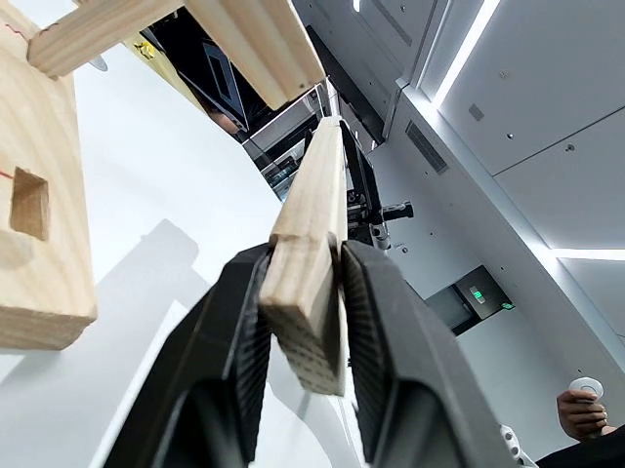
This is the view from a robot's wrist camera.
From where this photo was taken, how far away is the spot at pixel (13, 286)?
94 millimetres.
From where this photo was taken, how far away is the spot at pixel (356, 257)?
76 millimetres.
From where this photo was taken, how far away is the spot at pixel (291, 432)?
223 millimetres.
